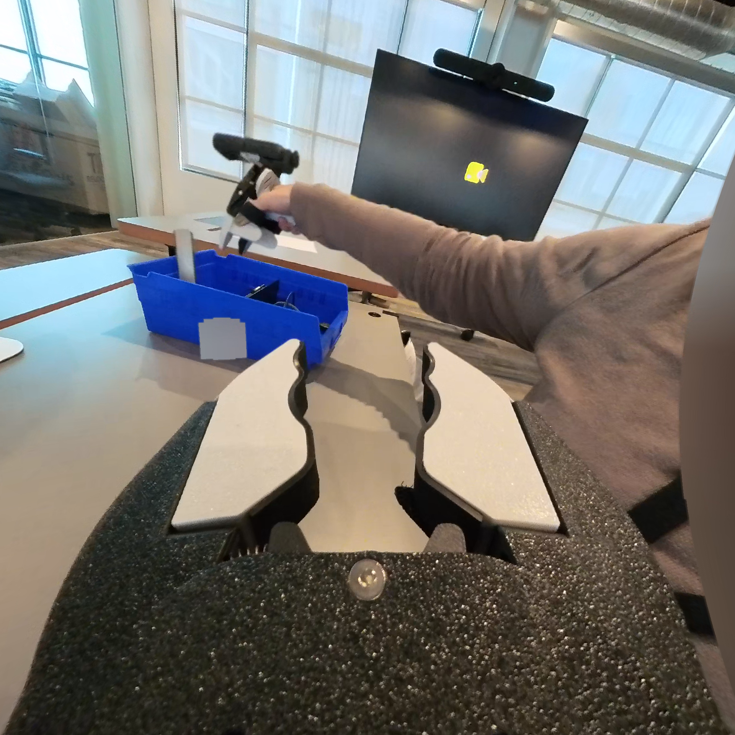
[request] Estimate the distance between the camera and point (148, 146).
[reply] 11 feet
[request] Point (124, 420) — depth?
[reply] 1 foot
[request] Where along the depth axis is point (528, 270), counting from the camera?
[reply] 1 foot
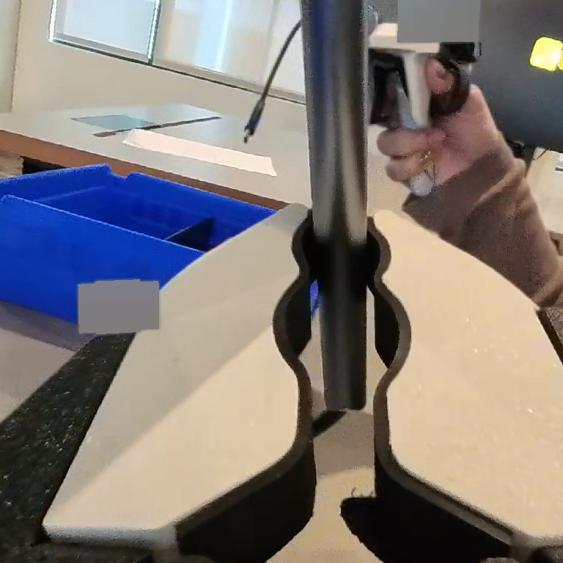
[request] Estimate the distance between the camera and point (69, 82).
[reply] 14 feet
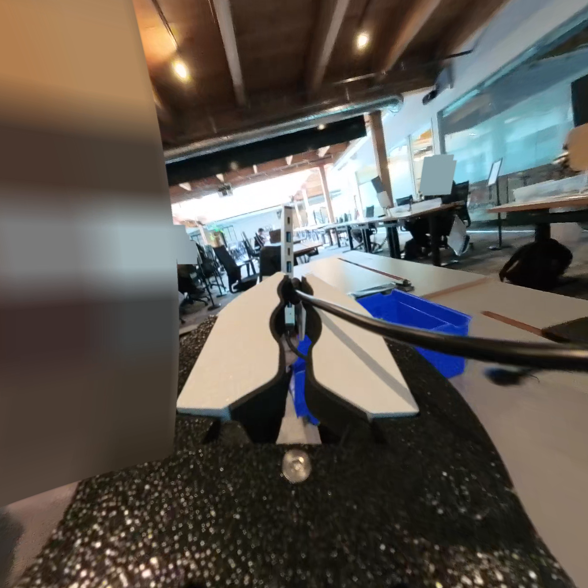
[request] Estimate the distance between the camera and point (321, 55).
[reply] 11 feet
